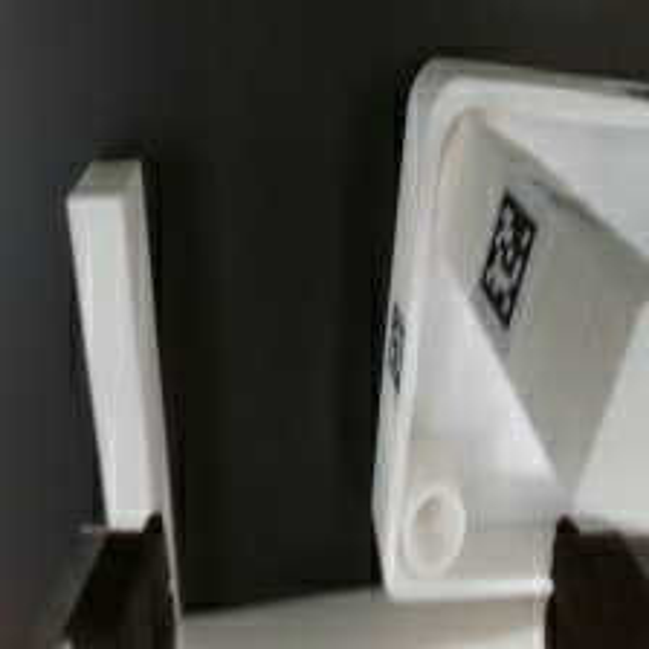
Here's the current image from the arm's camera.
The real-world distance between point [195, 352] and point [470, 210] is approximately 5in.
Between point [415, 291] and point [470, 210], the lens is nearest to point [470, 210].
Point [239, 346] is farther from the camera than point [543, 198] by 4in.
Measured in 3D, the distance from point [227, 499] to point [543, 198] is 7in.
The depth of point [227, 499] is 10in.
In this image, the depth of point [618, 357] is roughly 4in.
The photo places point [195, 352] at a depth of 9in.
